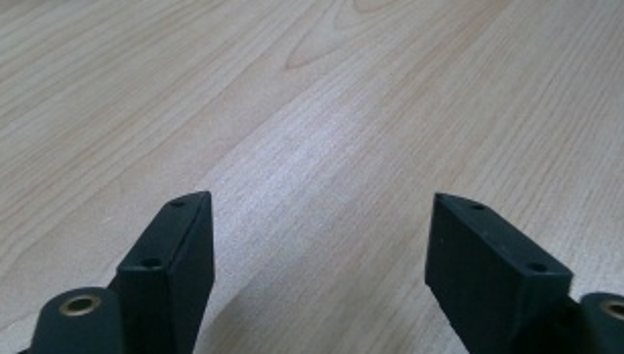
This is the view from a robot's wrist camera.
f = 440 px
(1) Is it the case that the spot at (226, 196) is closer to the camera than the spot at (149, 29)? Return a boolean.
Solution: true
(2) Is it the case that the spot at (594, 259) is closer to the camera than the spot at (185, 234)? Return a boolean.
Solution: false
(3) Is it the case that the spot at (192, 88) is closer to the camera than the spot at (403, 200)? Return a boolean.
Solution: false
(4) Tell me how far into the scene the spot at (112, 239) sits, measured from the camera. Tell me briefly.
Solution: Around 12.0 cm.
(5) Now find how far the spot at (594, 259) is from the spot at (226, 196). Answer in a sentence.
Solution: The distance is about 10.7 cm.
